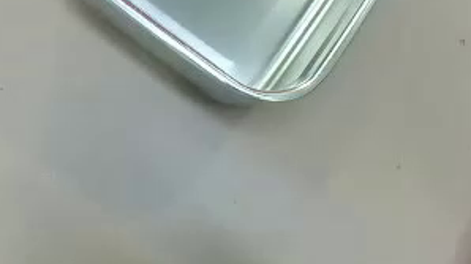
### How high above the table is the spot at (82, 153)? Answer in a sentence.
Relative to the table, the height of the spot at (82, 153) is 0.0 cm.

